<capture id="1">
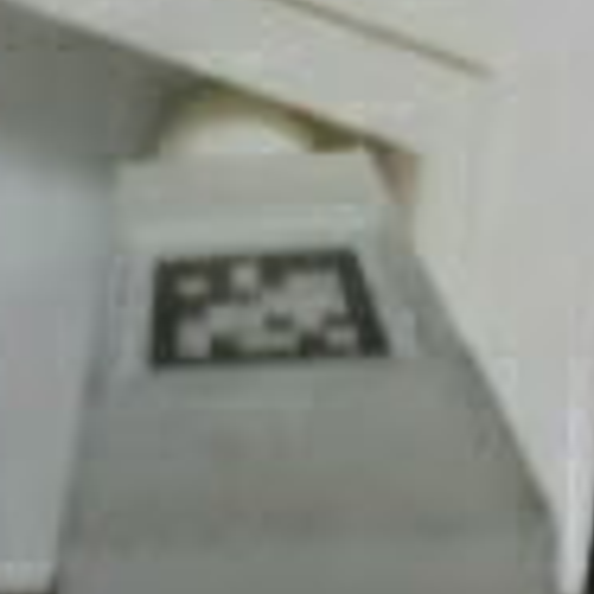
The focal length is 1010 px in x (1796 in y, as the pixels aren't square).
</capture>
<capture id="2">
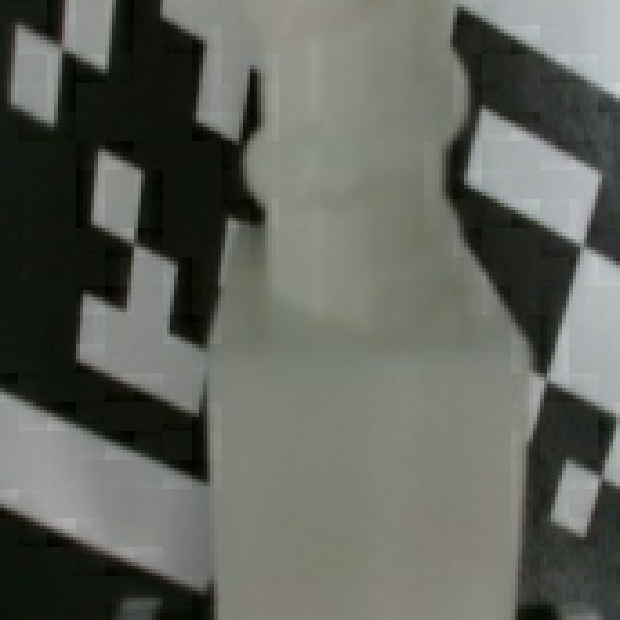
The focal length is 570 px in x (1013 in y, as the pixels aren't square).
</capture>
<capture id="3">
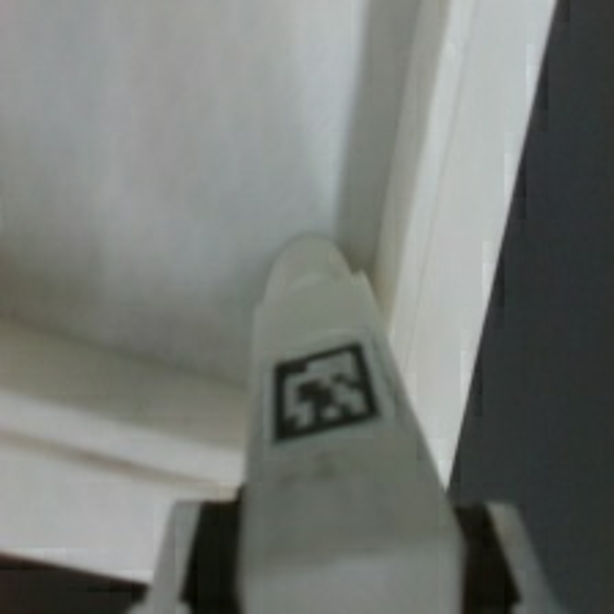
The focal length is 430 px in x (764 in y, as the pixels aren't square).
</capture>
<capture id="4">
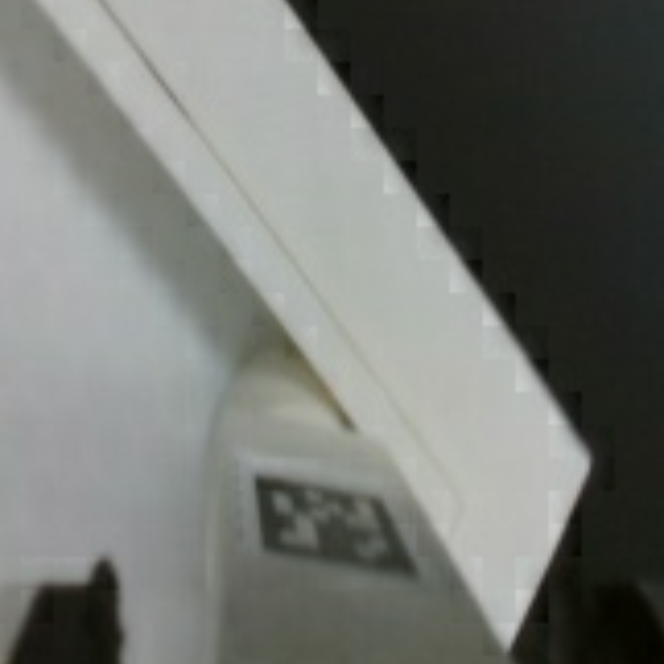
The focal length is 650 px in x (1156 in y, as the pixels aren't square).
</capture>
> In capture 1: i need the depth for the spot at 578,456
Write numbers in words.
thirteen centimetres
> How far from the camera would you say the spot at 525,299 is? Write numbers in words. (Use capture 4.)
sixteen centimetres
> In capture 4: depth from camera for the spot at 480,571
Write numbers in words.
fourteen centimetres
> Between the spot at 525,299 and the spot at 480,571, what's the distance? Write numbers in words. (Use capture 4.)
four centimetres
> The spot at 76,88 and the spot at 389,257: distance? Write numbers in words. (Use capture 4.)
seven centimetres
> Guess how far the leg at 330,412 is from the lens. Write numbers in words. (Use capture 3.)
eight centimetres
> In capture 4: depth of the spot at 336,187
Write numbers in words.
twelve centimetres
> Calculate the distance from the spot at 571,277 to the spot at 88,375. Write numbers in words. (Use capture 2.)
seven centimetres
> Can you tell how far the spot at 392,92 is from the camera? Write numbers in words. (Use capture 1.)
twelve centimetres
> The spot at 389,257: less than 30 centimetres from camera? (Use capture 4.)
yes
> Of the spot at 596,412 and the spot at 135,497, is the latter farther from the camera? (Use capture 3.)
no
